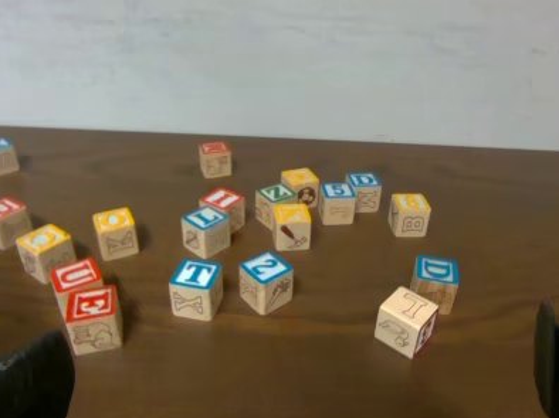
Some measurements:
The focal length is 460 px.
[request] If the robot visits the pale block @ 196,284 first and then the pale wooden cube @ 407,313, which way does it travel between them, right or left? Answer in JSON.
[reply] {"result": "right"}
[request] Which piece, left or right, would the pale block @ 196,284 land in if the picture were sliced top to bottom at a point between the pale wooden cube @ 407,313 and the pale block @ 196,284? Answer in JSON.
[reply] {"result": "left"}
